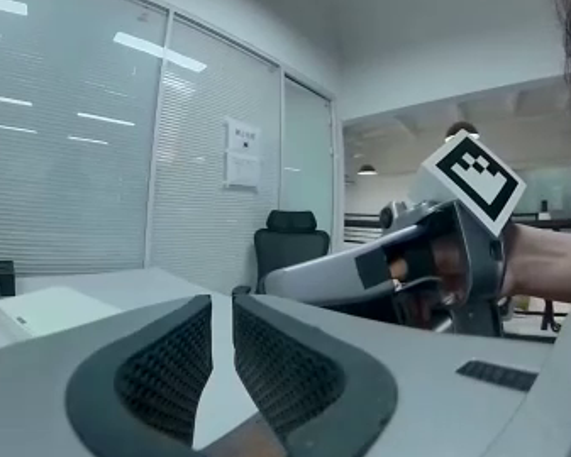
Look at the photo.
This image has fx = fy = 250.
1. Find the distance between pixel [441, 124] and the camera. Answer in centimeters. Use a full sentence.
Along the camera's viewing axis, pixel [441, 124] is 499 cm out.
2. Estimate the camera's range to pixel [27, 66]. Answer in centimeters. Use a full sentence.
The camera is separated from pixel [27, 66] by 60 cm.
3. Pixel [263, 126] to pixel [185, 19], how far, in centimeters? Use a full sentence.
The actual distance between pixel [263, 126] and pixel [185, 19] is close to 92 cm.
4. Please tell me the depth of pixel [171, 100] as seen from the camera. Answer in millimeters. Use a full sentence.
In this image, the depth of pixel [171, 100] is roughly 1202 mm.
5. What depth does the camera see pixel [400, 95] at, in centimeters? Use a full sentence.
In camera coordinates, pixel [400, 95] has a depth of 230 cm.
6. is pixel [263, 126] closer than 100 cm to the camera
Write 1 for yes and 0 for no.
0
